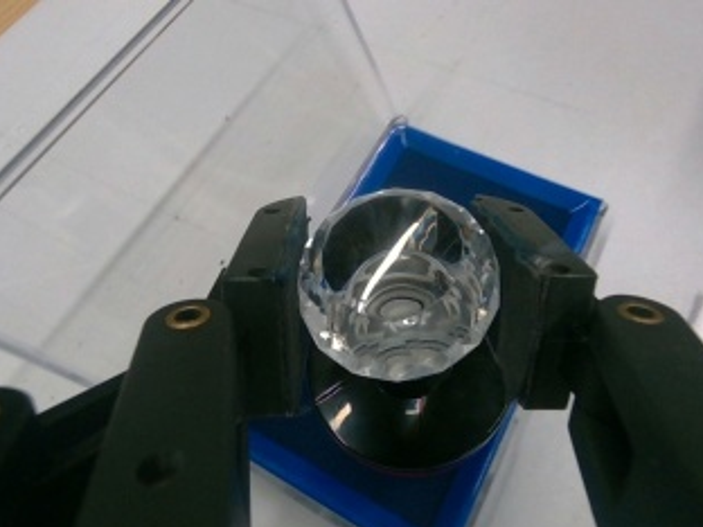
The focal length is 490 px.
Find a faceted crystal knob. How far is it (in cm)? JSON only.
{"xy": [406, 334], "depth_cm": 8.4}
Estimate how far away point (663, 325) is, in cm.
7.3
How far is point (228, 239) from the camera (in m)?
0.195
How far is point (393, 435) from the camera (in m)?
0.102
